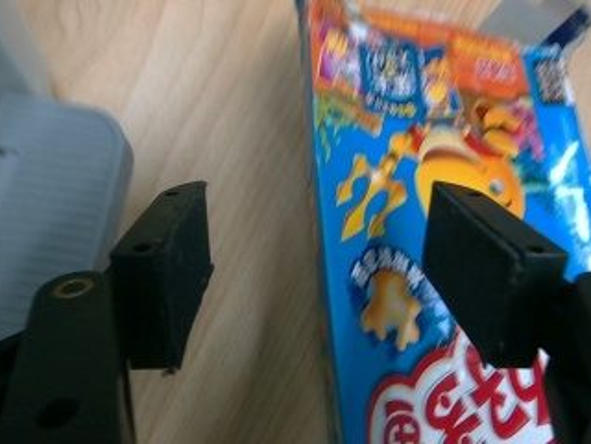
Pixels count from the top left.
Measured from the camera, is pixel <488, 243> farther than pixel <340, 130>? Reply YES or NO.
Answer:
NO.
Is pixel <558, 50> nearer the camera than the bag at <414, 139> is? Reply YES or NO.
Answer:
NO.
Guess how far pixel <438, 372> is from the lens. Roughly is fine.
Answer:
Seen from the camera, pixel <438, 372> lies at a depth of 107 millimetres.
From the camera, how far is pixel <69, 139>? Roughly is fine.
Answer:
The picture puts pixel <69, 139> at a depth of 108 millimetres.
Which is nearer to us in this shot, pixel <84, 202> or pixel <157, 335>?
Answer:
Between pixel <84, 202> and pixel <157, 335>, the lens is nearest to pixel <157, 335>.
